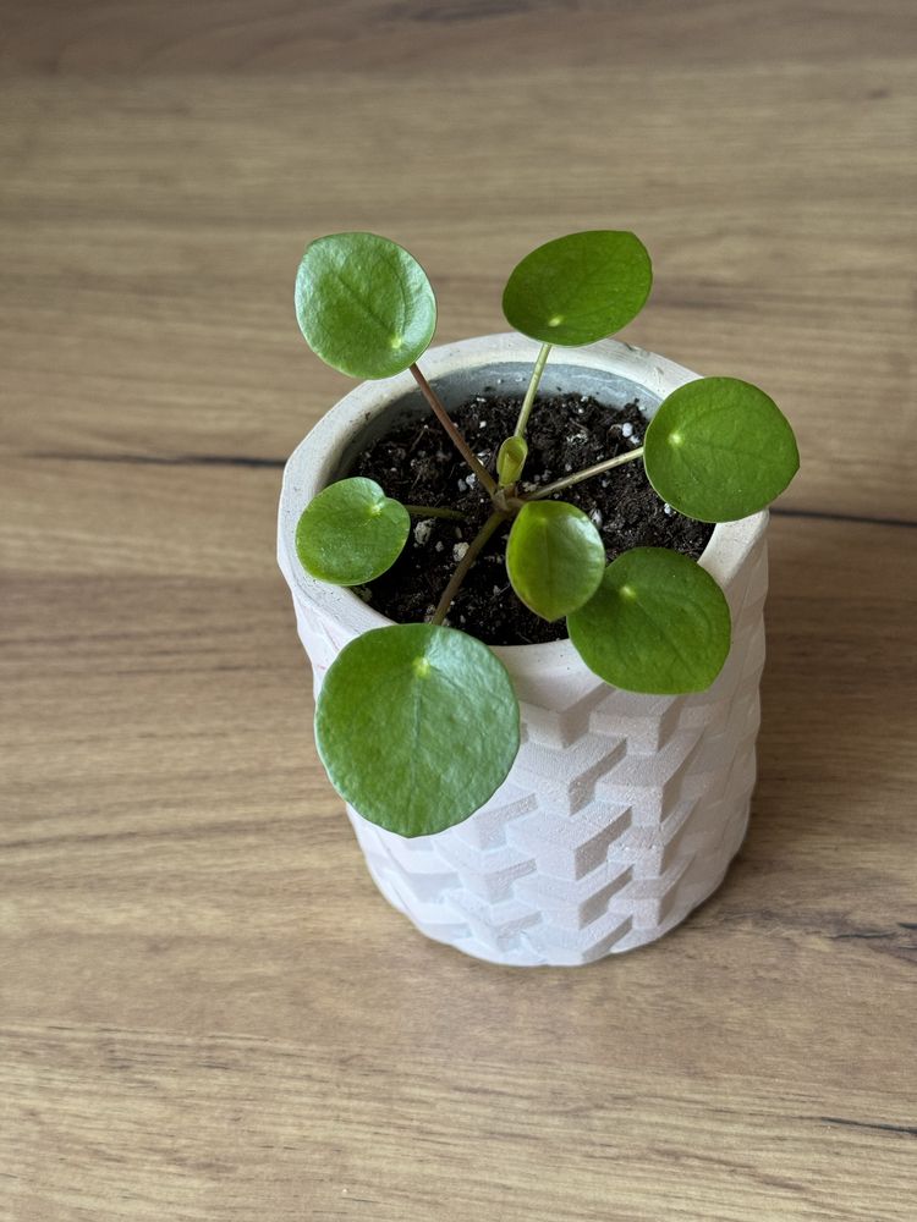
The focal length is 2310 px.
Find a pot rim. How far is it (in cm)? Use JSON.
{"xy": [439, 364], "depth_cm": 46.7}
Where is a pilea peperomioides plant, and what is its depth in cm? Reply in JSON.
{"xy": [619, 611], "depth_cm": 40.9}
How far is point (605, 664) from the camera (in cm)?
40.2
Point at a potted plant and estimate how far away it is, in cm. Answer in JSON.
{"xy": [572, 714], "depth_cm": 41.9}
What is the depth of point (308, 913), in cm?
51.9
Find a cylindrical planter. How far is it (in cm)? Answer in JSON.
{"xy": [586, 741], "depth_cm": 42.8}
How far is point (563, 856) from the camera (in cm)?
45.6
